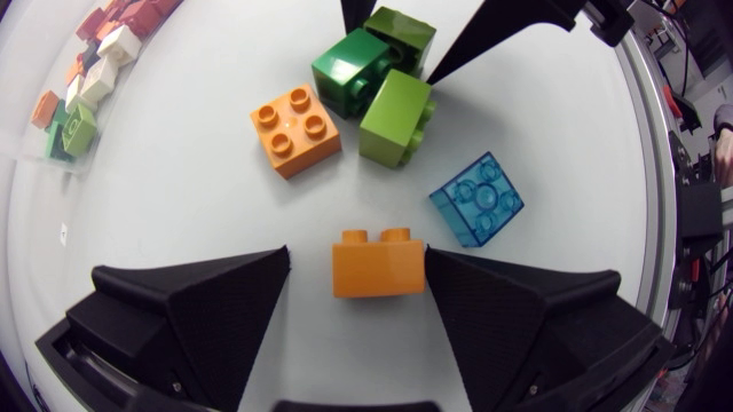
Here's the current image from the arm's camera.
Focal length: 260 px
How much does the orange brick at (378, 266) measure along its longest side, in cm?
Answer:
Probably 3.2 cm.
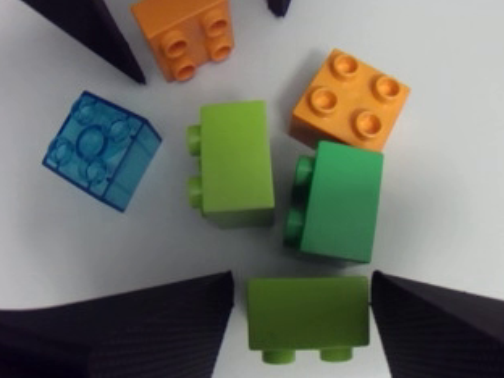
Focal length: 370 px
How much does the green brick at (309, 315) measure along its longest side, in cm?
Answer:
Probably 3.1 cm.
